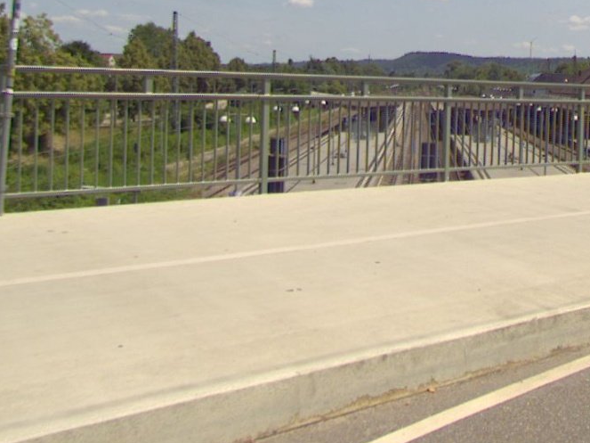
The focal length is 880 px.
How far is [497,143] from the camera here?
11.1 metres

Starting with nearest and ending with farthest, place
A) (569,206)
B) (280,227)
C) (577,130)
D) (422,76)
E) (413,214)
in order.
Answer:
(280,227) < (413,214) < (569,206) < (422,76) < (577,130)

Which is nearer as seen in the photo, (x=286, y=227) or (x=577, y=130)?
(x=286, y=227)

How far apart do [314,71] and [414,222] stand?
2.34 m

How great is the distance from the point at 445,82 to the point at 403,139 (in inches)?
36.6

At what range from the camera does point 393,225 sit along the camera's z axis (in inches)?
301

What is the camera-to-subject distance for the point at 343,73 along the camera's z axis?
9592 millimetres

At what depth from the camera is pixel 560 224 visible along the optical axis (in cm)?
783

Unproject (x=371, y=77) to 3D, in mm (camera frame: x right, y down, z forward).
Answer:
(867, -1550, 9817)

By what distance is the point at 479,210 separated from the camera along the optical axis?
8534mm

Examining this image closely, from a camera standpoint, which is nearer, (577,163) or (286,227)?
(286,227)

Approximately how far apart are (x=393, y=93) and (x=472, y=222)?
271 cm

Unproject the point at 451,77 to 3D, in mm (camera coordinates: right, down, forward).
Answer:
(1898, -1659, 10443)

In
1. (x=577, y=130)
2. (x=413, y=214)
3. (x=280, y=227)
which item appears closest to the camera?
(x=280, y=227)

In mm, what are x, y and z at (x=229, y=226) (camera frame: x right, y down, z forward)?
(-506, 32, 7389)

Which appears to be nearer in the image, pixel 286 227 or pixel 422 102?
pixel 286 227

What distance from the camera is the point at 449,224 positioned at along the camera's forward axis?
773 cm

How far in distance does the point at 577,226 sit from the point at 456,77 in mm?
3337

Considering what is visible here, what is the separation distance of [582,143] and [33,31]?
73052 millimetres

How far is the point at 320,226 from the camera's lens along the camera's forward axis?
753cm

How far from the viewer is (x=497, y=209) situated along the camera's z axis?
863cm

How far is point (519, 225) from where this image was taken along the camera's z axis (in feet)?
25.1

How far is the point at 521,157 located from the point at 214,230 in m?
5.45
